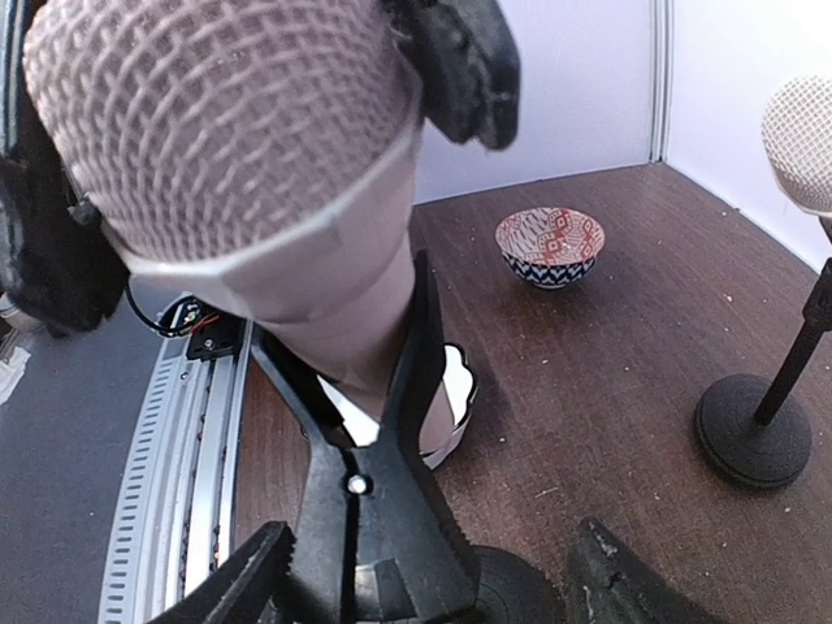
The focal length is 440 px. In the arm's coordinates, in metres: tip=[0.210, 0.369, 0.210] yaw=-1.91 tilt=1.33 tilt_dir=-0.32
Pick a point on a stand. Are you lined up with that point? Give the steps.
Stand: at (752, 429)
Going straight down, the gripper lands at: (429, 544)
Offset right in the picture: about 0.234 m
Offset up in the picture: about 0.115 m
Picture right, in the arm's axes = (cos(yaw), sin(yaw)) = (cos(-1.91), sin(-1.91)) = (-0.333, -0.943)
Picture up, in the arm's axes = (-sin(yaw), cos(yaw)) = (0.943, -0.333)
Move = offset right * picture right + offset up * picture up = 0.234 * (-0.333, -0.943) + 0.115 * (0.943, -0.333) = (0.031, -0.259) m
Target = tip + move = (0.210, 0.369) + (0.031, -0.259) = (0.241, 0.110) m
Length of the move = sqrt(0.031^2 + (-0.259)^2) = 0.261 m
Lined up (within 0.02 m)? 0.261 >= 0.02, so no
